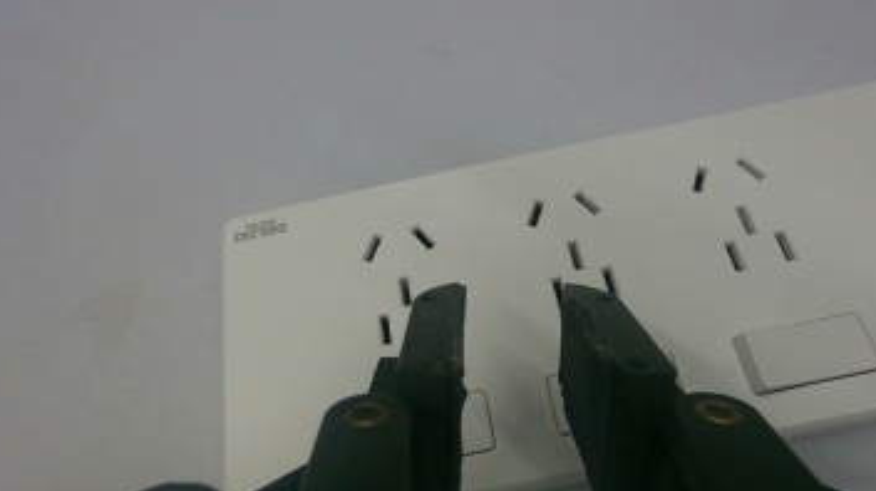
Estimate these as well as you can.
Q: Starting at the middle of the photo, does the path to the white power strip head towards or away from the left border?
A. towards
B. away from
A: B
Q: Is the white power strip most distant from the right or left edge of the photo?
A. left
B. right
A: A
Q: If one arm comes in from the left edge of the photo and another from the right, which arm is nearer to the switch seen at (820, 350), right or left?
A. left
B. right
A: B
